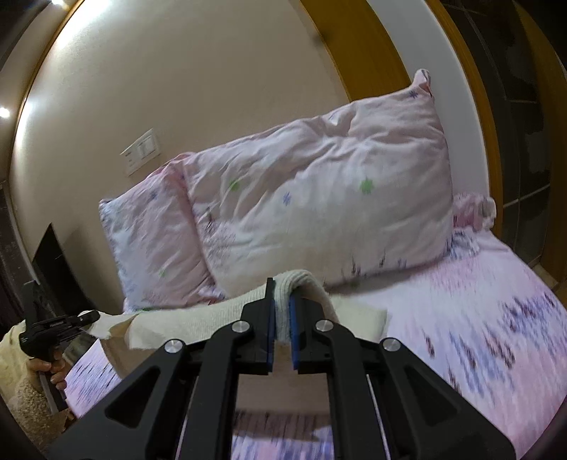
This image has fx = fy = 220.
When the point at column 139, row 381 and the point at column 313, row 161 are compared by camera distance, the farther is the point at column 313, row 161.
In camera coordinates, the point at column 226, row 173 has a depth of 39.8 cm.
Along the camera's viewing axis, the point at column 256, row 241 is 40.8 cm out.
Looking through the camera, the point at column 149, row 260 is about 51.2 cm away.
A string stretched from the point at column 149, row 260 to the point at column 226, row 173 would measure 34.4 cm.
The range from the camera to the point at column 337, row 264 is 37.4 cm.
